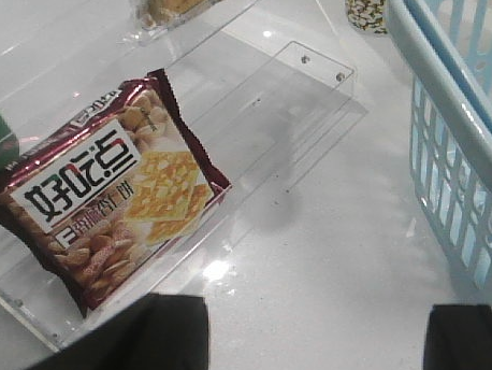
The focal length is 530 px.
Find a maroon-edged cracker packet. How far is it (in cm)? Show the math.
Position in the image: (123, 183)
Opposite edges: (32, 250), (191, 133)
Span in the image = sqrt((191 - 32)^2 + (250 - 133)^2) = 197 px
Real span: about 13.5 cm
Distance = focal length * real span / span in the image = 530 * 13.5 / 197 = 36.3 cm
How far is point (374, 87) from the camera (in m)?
0.536
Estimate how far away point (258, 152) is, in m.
0.491
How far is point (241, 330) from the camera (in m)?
0.393
